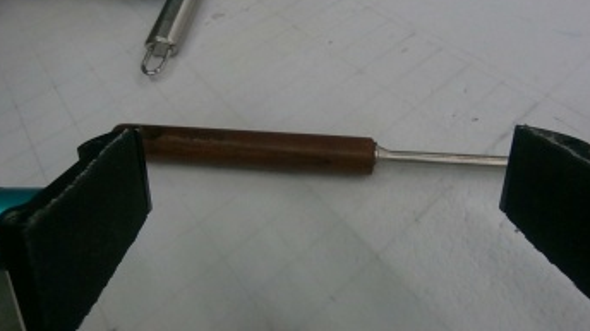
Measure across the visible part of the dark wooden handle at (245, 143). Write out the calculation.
Real size ≈ 1.7 cm
Opposite edges: (244, 166), (246, 130)
Size in the image = √((246 - 244)² + (166 - 130)²) = 36 px
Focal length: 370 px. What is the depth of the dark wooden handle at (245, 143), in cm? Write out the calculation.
Depth = focal length × real size / size in the image = 370 × 1.7 / 36 = 17.5 cm
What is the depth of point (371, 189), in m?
0.166
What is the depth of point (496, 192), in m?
0.160
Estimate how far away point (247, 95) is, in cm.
20.8
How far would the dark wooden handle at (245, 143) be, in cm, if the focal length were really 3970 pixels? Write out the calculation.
Depth = focal length × real size / size in the image = 3970 × 1.7 / 36 = 187.5 cm
